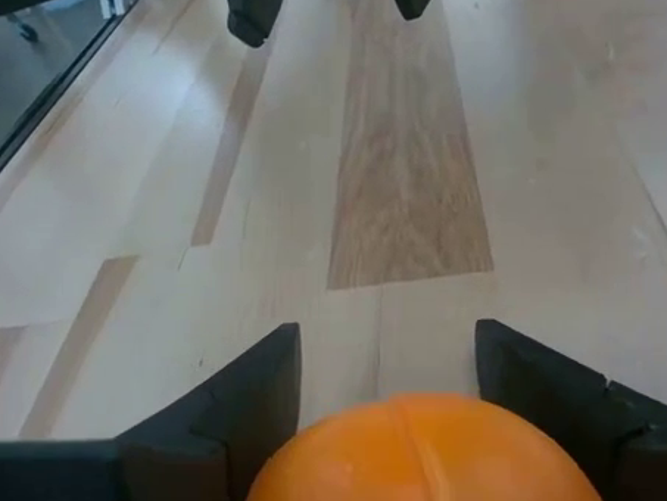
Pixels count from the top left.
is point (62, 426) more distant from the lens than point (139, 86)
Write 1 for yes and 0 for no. 0
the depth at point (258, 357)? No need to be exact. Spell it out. Nine centimetres
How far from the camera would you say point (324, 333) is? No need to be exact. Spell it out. Twelve centimetres
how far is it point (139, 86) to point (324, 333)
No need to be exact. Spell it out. Twenty centimetres
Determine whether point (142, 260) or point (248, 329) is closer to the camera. Point (248, 329)
